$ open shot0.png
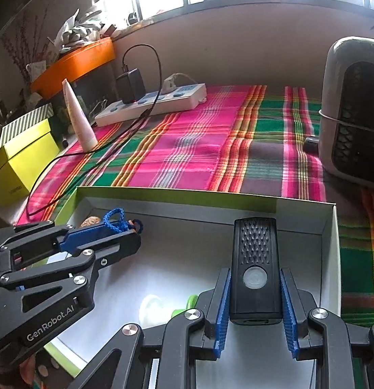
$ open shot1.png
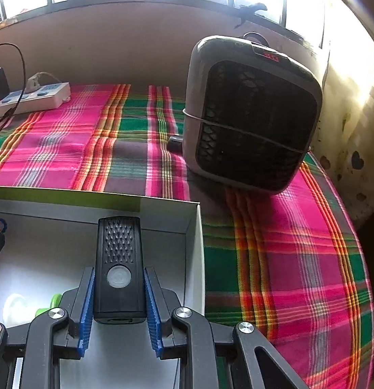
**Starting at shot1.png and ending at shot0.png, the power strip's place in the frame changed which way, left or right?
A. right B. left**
A

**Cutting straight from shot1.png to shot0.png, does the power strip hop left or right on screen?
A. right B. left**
A

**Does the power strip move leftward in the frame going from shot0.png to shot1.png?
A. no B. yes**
B

